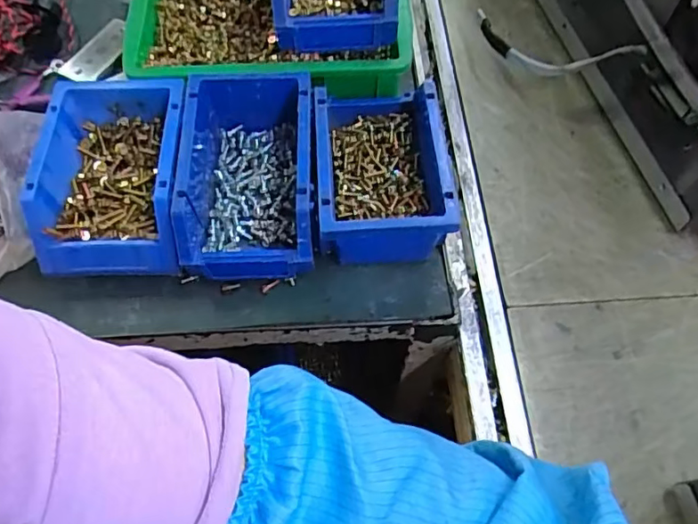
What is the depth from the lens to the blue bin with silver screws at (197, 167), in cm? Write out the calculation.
Opposite edges: (239, 75), (239, 280)
Physical size across the line of sight ≈ 17.0 cm
Size in the image = 280 - 75 = 205 px
Focal length ≈ 540 px
Distance = focal length * physical size / size in the image = 540 * 17.0 / 205 = 44.8 cm
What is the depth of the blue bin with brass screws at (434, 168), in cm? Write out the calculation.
Opposite edges: (424, 82), (424, 258)
Physical size across the line of sight ≈ 14.8 cm
Size in the image = 258 - 82 = 176 px
Distance = focal length * physical size / size in the image = 540 * 14.8 / 176 = 45.4 cm
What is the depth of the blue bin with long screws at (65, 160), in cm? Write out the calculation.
Opposite edges: (101, 82), (101, 275)
Physical size across the line of sight ≈ 15.8 cm
Size in the image = 275 - 82 = 193 px
Distance = focal length * physical size / size in the image = 540 * 15.8 / 193 = 44.2 cm
